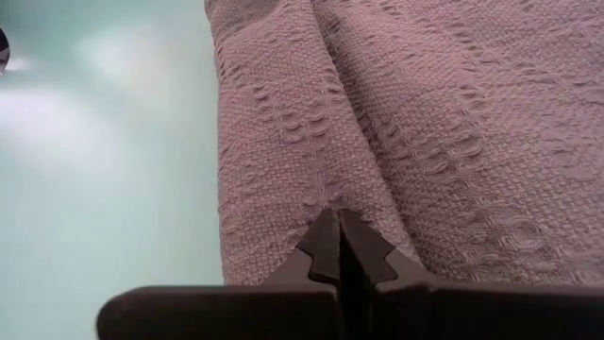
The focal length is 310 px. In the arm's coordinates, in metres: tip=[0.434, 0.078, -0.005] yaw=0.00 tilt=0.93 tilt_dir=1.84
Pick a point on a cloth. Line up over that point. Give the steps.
Cloth: pixel (411, 108)
Going straight down, the gripper lands at: (341, 234)
Offset right in the image ≈ 0.035 m
Offset up in the image ≈ 0.051 m
Image right, in the arm's axes = (cos(yaw), sin(yaw)) = (cos(0.00), sin(0.00)) = (1.000, 0.000)
Image up, in the arm's axes = (-sin(yaw), cos(yaw)) = (0.000, 1.000)
Move = offset right × image right + offset up × image up = 0.035 × (1.000, 0.000) + 0.051 × (0.000, 1.000) = (0.035, 0.051) m
Target = tip + move = (0.434, 0.078) + (0.035, 0.051) = (0.469, 0.129) m
Distance to move = √(0.035² + 0.051²) = 0.062 m
Lined up before the move (within 0.02 m)? 0.062 ≥ 0.02, so no
